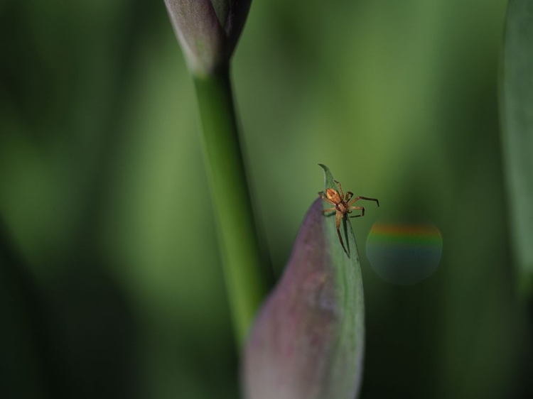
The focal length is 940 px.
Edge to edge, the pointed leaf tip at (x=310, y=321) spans 1.4 centimeters.
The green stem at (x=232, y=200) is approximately 0.5 centimeters in width.
